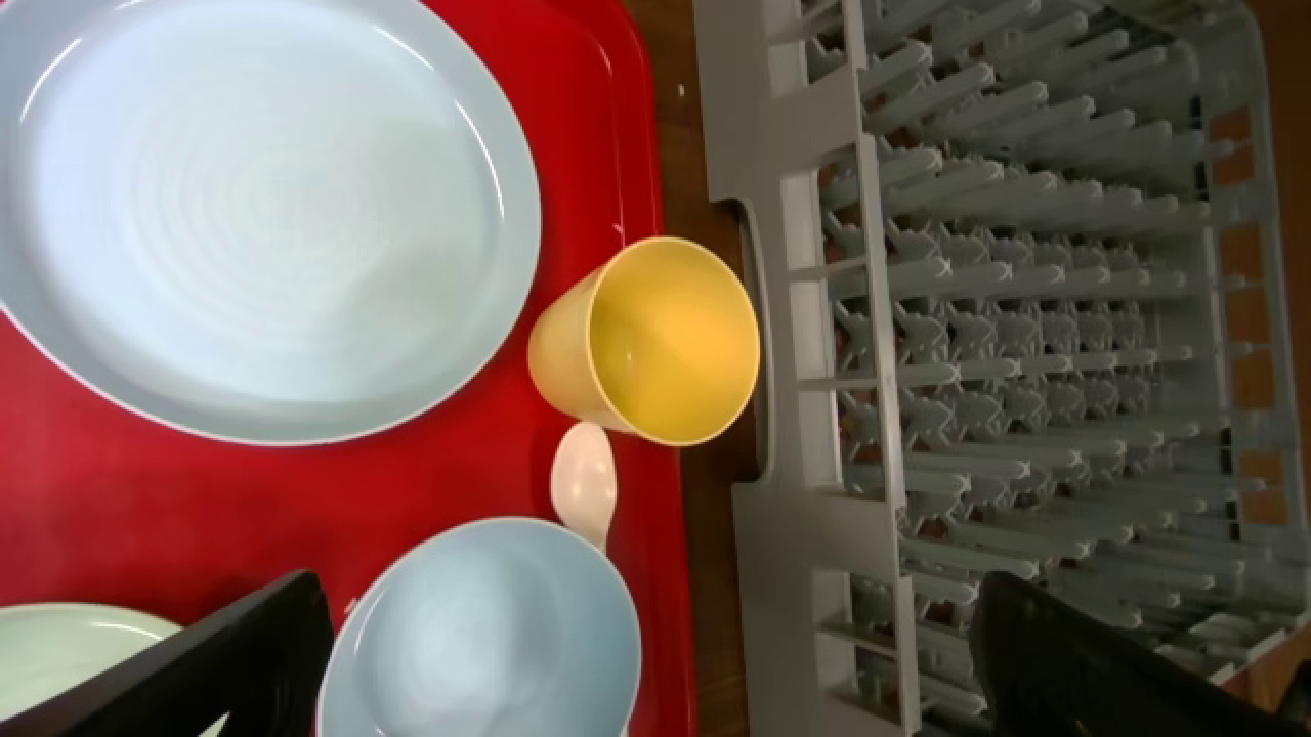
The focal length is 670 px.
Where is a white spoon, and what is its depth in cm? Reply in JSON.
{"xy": [584, 488], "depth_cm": 30.0}
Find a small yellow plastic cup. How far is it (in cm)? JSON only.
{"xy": [644, 344], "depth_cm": 30.6}
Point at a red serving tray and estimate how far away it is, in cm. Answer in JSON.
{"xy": [156, 518], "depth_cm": 22.8}
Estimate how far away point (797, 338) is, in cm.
31.4
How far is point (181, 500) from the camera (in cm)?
23.1
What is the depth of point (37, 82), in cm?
21.4
